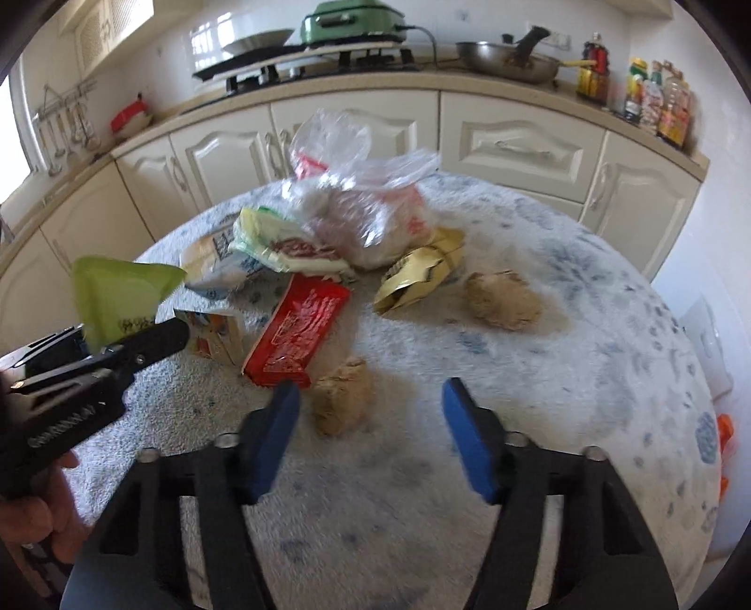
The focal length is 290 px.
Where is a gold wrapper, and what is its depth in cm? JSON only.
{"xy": [423, 275], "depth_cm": 12.7}
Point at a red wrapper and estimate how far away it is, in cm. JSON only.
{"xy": [296, 333], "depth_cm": 14.9}
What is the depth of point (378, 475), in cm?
10.9
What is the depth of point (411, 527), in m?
0.093
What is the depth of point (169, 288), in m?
0.122
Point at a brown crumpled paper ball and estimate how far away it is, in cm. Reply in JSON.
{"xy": [345, 404], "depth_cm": 12.3}
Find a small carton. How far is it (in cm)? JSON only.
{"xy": [214, 336], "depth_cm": 14.4}
